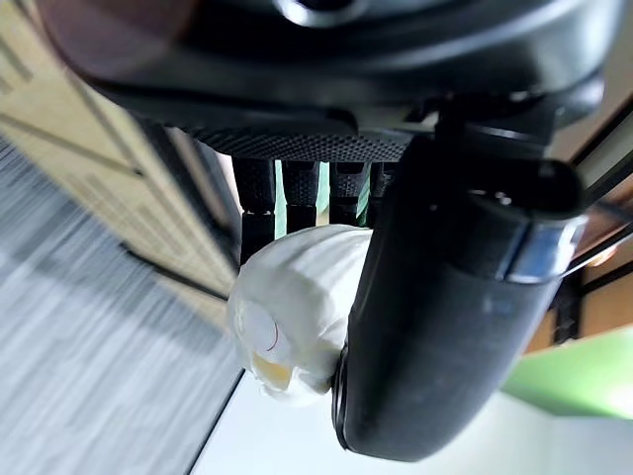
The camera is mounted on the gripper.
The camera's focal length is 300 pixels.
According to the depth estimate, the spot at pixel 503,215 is 4.3 cm from the camera.
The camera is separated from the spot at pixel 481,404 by 6.6 cm.
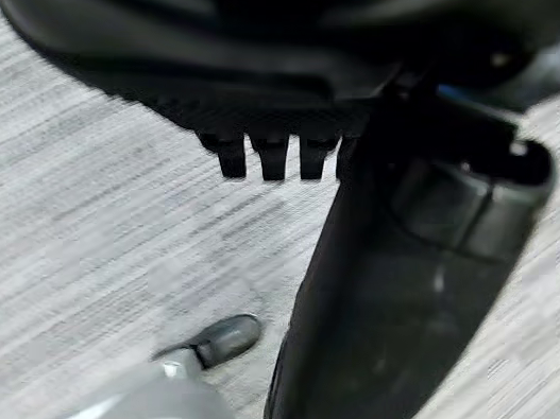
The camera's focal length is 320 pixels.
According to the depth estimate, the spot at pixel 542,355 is 60.0 cm from the camera.
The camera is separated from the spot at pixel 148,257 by 56.7 cm.
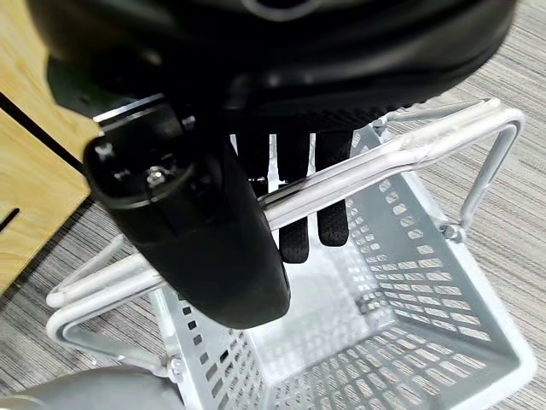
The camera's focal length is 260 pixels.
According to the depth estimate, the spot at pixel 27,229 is 47.0 cm from the camera.
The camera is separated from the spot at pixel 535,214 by 66.7 cm.
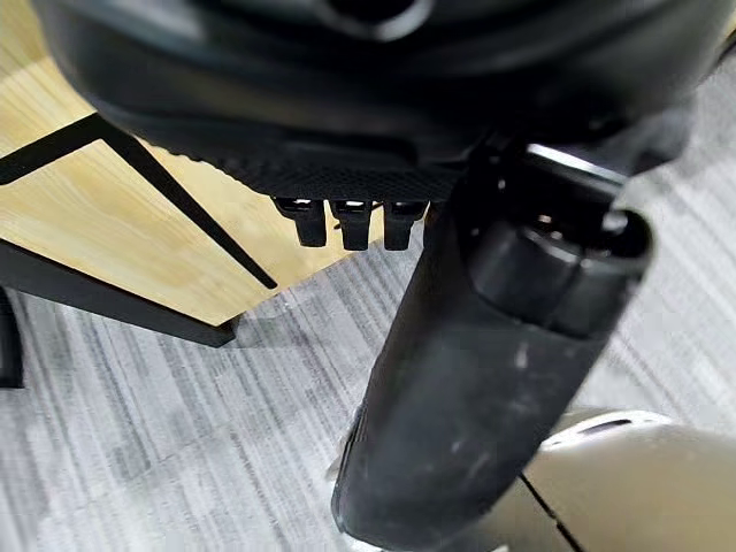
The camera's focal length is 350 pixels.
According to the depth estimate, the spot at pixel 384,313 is 68.5 cm from the camera.
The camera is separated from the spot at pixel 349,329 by 67.9 cm.
